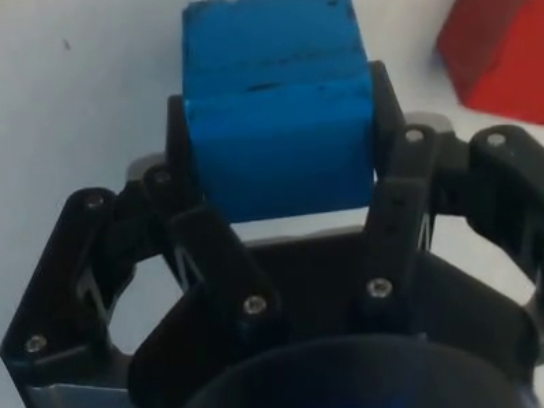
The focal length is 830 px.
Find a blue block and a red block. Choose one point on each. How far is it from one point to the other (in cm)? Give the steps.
Blue block: at (280, 100), depth: about 19.7 cm
Red block: at (533, 32), depth: about 28.3 cm
Difference across the image: about 10.3 cm
Depth difference = 28.3 - 19.7 = 8.6 cm
Distance = sqrt(difference across the image^2 + depth difference^2) = sqrt(10.3^2 + 8.6^2) = 13.4 cm
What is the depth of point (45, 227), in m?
0.416
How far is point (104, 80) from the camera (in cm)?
35.8
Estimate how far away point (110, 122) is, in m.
0.372
